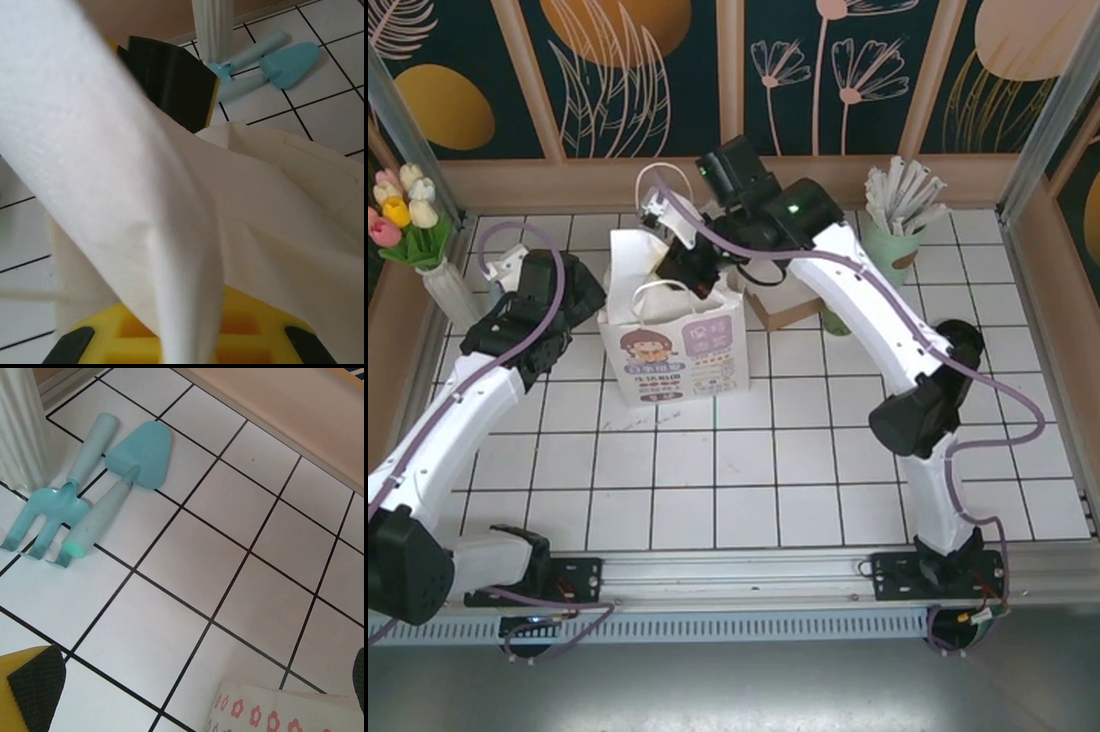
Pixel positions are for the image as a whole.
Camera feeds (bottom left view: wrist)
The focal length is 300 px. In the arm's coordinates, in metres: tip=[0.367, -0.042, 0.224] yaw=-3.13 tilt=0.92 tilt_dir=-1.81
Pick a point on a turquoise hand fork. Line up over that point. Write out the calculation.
Turquoise hand fork: pixel (47, 505)
Where the gripper would land: (137, 678)
Offset right in the picture ≈ -0.110 m
Offset up in the picture ≈ 0.167 m
Picture right, in the arm's axes = (cos(yaw), sin(yaw)) = (cos(-3.13), sin(-3.13)) = (-1.000, -0.012)
Picture up, in the arm's axes = (-sin(yaw), cos(yaw)) = (0.012, -1.000)
Move = offset right · picture right + offset up · picture up = -0.110 · (-1.000, -0.012) + 0.167 · (0.012, -1.000) = (0.112, -0.166) m
Goal = tip + move = (0.367, -0.042) + (0.112, -0.166) = (0.479, -0.208) m
Distance to move = √(0.112² + (-0.166)²) = 0.200 m
Lined up before the move (within 0.02 m)? 0.200 ≥ 0.02, so no
